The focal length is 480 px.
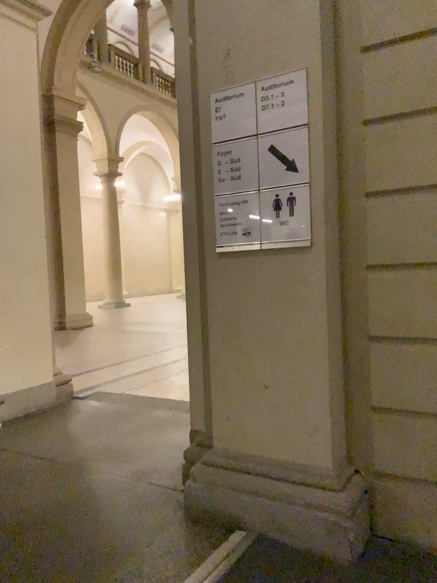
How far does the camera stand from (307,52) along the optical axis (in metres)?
1.85

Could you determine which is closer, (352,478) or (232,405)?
(352,478)

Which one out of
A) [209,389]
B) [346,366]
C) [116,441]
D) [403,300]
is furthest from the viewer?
[116,441]

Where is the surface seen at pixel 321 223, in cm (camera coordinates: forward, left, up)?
(186, -40, 24)

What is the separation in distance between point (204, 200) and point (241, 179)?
1.51ft

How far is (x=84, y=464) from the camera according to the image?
2.72m

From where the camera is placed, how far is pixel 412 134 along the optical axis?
1807 mm

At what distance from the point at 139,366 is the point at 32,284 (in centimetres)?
161

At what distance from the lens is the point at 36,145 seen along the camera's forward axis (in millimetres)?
3875

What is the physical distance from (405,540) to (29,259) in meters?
3.14

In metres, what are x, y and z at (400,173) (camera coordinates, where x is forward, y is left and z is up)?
(1.84, -0.69, 0.42)

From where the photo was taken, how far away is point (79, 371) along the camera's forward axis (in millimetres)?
4793

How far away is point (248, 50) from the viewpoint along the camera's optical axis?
1.97m

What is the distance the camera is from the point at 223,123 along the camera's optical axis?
203cm

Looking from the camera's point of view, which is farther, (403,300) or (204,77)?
(204,77)

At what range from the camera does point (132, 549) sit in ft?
6.14

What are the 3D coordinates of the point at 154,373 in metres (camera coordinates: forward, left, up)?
(4.82, 0.63, -0.88)

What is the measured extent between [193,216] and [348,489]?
1.44m

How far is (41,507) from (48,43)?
11.9 feet

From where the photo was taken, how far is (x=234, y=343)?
6.80ft

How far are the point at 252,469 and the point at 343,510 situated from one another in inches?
15.6

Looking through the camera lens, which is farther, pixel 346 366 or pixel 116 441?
pixel 116 441

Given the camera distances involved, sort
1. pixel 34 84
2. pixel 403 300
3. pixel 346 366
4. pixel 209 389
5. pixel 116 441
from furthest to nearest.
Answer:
pixel 34 84
pixel 116 441
pixel 209 389
pixel 346 366
pixel 403 300
